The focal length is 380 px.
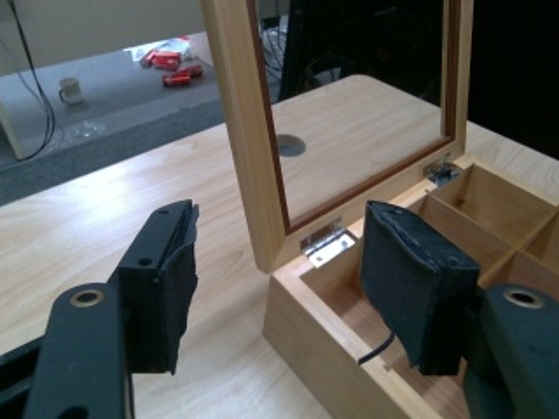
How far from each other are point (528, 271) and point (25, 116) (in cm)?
196.1

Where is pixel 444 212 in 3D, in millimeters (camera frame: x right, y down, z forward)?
(124, 2, 297)

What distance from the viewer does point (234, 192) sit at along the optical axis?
0.393 meters

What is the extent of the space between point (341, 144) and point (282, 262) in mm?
101

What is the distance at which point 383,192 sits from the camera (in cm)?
28.8

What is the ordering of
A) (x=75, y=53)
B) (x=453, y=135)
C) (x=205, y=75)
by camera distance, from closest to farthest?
(x=453, y=135) → (x=75, y=53) → (x=205, y=75)

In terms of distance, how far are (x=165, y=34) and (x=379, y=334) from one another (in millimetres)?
1653

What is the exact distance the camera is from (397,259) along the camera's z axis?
86 millimetres

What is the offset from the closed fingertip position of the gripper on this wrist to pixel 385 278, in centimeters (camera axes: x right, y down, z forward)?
(2.5, 0.9, -2.2)

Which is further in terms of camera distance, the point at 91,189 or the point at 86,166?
the point at 86,166

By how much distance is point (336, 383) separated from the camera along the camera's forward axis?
0.221 m

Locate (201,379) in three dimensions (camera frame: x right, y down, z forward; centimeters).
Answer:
(-5.3, 11.5, 25.1)

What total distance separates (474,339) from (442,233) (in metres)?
0.249

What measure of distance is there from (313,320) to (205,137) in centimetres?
31.4

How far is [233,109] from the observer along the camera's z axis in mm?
190

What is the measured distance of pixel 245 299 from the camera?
0.301 metres

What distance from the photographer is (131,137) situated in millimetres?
1592

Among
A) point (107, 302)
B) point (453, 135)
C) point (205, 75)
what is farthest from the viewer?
point (205, 75)

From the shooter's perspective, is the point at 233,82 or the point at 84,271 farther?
the point at 84,271

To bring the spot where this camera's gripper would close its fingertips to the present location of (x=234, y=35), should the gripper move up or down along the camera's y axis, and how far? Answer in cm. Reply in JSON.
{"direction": "up", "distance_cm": 9.0}

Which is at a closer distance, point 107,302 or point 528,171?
point 107,302

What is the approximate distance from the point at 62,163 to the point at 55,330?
63.20 inches

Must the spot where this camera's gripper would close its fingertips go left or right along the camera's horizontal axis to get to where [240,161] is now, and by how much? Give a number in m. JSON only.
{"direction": "left", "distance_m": 0.021}

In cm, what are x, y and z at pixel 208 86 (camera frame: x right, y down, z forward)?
(-38.2, -65.9, 200.3)

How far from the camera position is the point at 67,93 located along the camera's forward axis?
1727 millimetres

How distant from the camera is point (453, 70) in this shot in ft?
1.026

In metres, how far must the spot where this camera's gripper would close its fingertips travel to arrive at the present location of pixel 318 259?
0.135
